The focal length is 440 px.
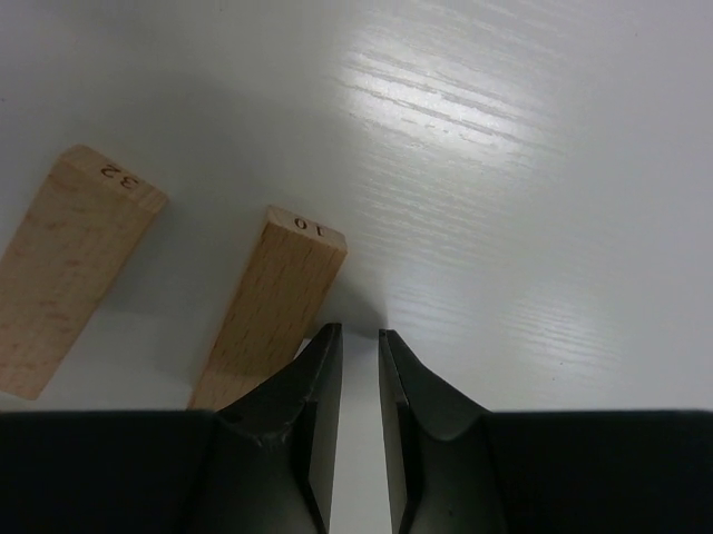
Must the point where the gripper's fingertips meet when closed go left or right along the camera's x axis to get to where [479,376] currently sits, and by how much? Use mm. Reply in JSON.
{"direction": "right", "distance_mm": 47}

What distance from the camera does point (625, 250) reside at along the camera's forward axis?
0.152 m

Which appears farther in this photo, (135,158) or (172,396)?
(172,396)

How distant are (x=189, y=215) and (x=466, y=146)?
3.24 inches

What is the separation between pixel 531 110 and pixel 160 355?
139 mm

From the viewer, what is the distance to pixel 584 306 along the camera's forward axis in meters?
0.161

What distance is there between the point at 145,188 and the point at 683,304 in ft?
0.629

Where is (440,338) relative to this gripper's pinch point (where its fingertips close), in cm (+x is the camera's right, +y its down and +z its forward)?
(3.0, 0.2, 0.9)

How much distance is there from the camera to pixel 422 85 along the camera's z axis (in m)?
0.118

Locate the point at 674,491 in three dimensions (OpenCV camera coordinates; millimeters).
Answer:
(21, 15, 30)

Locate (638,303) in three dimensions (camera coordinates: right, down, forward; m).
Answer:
(0.103, 0.012, 0.164)

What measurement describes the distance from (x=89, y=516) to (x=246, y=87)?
0.106m

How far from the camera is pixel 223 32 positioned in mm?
106

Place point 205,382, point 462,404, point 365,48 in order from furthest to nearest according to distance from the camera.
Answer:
1. point 205,382
2. point 365,48
3. point 462,404

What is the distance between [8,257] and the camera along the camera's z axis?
111 mm

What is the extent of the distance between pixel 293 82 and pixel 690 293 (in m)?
0.162

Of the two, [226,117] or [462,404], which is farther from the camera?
[226,117]

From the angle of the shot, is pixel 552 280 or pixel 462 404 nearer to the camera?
pixel 462 404

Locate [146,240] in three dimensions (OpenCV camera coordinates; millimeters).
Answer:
(-63, -9, 127)

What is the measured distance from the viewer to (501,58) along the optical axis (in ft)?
0.385

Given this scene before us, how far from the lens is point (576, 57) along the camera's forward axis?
120 mm

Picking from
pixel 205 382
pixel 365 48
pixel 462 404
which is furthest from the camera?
pixel 205 382

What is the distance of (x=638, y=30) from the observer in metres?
0.119

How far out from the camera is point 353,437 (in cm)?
17.5

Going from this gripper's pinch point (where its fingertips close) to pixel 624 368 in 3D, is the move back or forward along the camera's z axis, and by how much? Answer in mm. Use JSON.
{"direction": "forward", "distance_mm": 30}

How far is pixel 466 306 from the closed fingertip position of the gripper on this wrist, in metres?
0.040
